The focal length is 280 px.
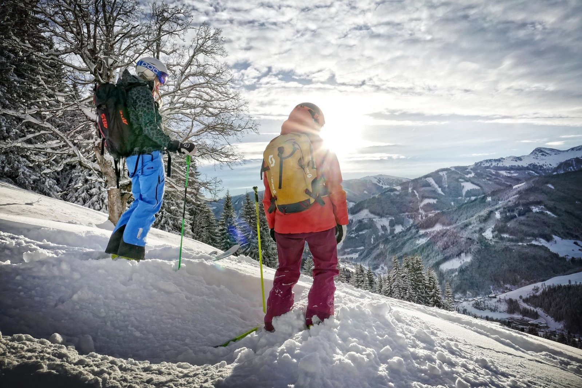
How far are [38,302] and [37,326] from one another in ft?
1.39

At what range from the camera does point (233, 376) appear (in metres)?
2.15

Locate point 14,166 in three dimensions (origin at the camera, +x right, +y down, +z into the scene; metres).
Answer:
(-17.03, -1.71, 17.52)

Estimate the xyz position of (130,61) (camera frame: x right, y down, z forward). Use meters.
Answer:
(-5.38, -4.45, 9.57)

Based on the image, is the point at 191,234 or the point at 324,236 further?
the point at 191,234

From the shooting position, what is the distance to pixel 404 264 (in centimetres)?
4622

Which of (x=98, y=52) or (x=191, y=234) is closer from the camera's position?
(x=98, y=52)

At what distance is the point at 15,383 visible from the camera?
5.18 ft

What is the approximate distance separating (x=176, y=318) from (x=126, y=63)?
9.30m

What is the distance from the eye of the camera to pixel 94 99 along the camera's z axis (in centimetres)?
387

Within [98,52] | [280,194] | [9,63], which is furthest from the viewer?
[9,63]

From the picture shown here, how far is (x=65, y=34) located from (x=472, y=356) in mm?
13188

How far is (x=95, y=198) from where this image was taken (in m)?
22.2

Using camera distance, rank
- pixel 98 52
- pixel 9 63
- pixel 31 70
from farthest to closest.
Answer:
pixel 9 63 > pixel 31 70 > pixel 98 52

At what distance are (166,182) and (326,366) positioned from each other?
10.2 meters

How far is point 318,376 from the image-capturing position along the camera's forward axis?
7.09ft

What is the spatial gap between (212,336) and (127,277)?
1.32 metres

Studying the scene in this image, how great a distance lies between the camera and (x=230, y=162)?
1205 cm

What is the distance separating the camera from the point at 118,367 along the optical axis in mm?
2047

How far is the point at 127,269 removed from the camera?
11.7ft

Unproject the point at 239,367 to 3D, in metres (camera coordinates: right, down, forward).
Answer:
(-0.42, 1.41, 2.32)

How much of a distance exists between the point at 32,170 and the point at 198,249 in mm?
18884

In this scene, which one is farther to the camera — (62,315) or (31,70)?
(31,70)
